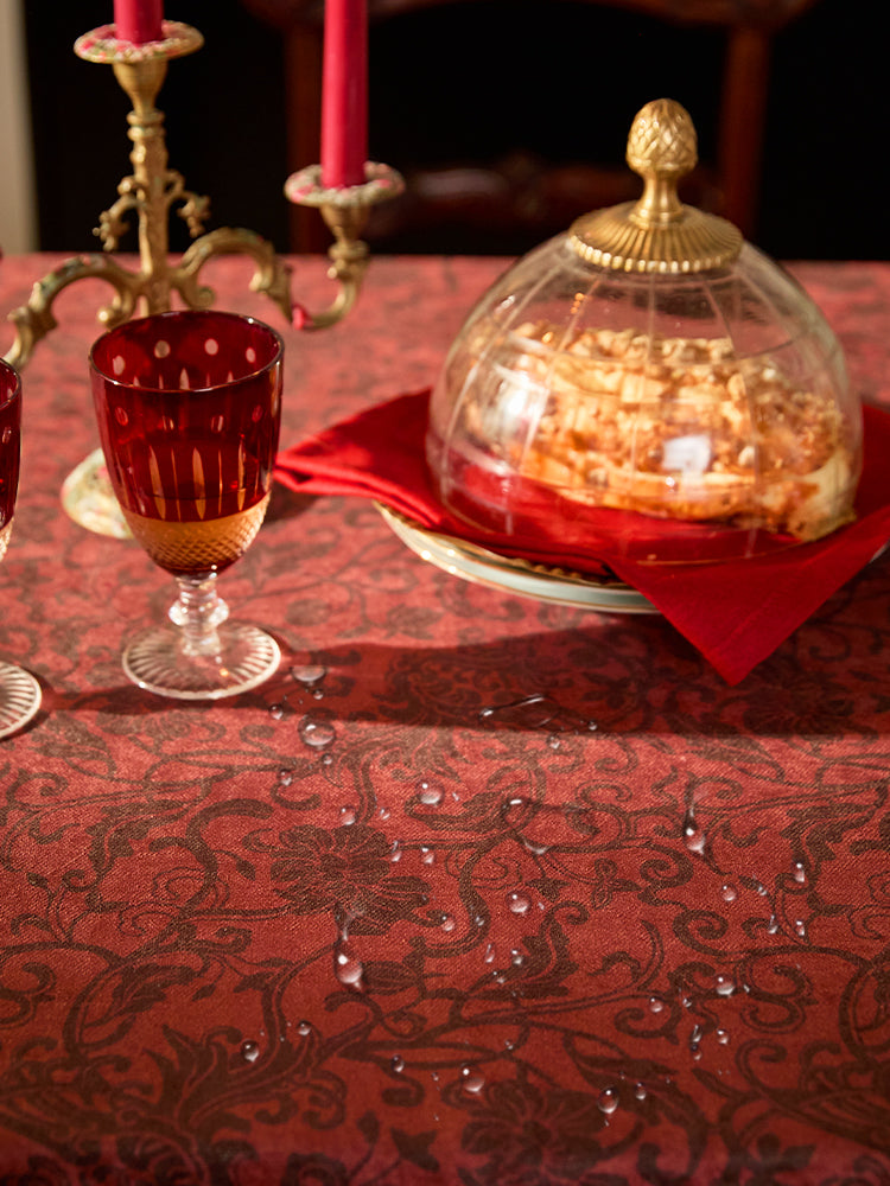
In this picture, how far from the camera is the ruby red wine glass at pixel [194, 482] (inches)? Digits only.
36.3
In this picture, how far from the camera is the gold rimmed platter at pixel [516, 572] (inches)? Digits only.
39.9
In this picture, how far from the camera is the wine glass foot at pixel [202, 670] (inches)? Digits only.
38.6
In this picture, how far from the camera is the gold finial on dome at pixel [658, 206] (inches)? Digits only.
40.8
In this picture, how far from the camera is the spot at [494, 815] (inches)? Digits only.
35.5
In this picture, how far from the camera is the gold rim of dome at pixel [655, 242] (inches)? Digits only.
40.8
